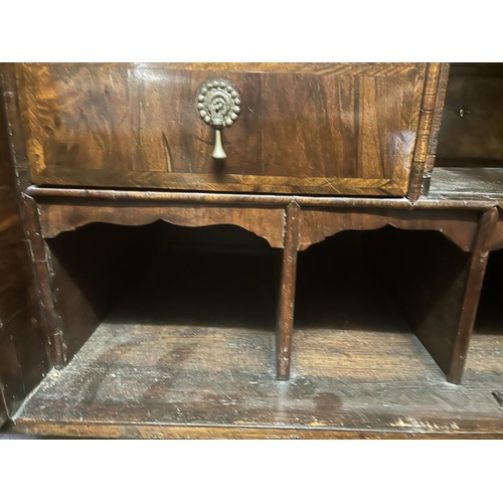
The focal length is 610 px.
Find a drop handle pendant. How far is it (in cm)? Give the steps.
Pixel: (218, 109)
Edges: (218, 78), (219, 159)
Size in the image = sqrt((219 - 218)^2 + (159 - 78)^2) = 81 px
True size: about 5.3 cm
Distance from the camera = focal length * true size / size in the image = 610 * 5.3 / 81 = 39.9 cm
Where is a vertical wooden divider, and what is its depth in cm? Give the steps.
Pixel: (288, 292)
Edges: (282, 378), (294, 201)
Size in the image = sqrt((294 - 282)^2 + (378 - 201)^2) = 177 px
True size: about 13.1 cm
Distance from the camera = focal length * true size / size in the image = 610 * 13.1 / 177 = 45.1 cm
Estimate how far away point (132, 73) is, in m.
0.40
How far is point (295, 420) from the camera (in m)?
0.43
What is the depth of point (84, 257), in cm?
50.5
